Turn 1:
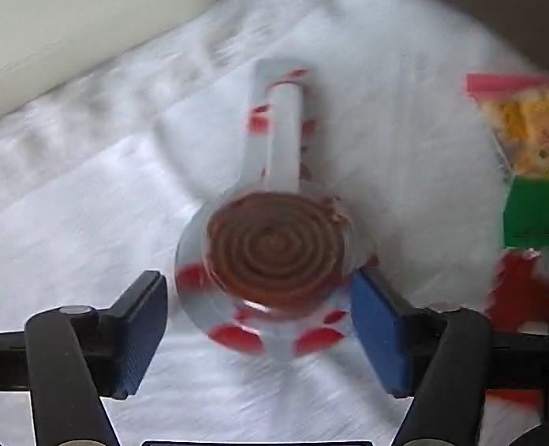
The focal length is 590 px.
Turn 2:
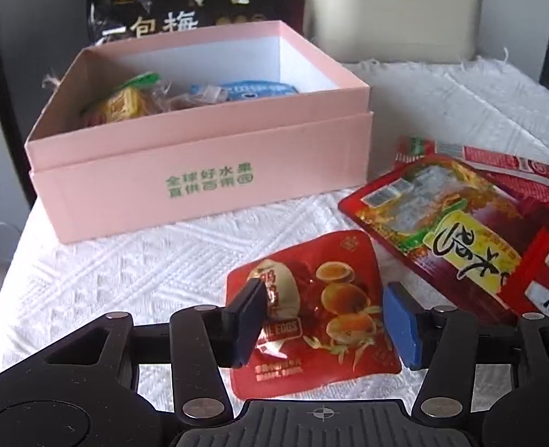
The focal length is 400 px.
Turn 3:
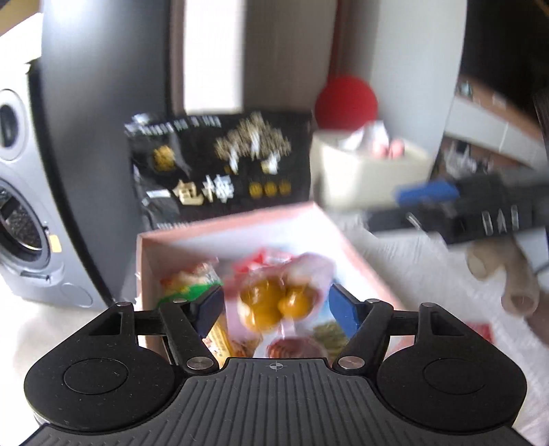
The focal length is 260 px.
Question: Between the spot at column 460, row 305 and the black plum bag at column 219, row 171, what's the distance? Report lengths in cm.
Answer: 36.4 centimeters.

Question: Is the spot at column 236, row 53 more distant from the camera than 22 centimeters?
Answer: Yes.

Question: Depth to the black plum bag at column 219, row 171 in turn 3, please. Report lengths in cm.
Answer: 31.4 centimeters.

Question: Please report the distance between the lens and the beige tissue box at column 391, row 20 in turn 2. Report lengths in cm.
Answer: 42.4 centimeters.

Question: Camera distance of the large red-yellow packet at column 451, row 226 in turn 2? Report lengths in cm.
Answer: 20.1 centimeters.

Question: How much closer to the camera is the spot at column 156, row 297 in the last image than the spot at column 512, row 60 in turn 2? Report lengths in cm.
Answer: 78.0 centimeters.

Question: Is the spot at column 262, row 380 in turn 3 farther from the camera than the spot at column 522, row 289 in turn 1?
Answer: No.

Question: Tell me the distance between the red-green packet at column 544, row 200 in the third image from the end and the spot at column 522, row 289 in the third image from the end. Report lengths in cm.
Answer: 2.8 centimeters.

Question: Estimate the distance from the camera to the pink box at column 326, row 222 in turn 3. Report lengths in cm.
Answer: 27.1 centimeters.

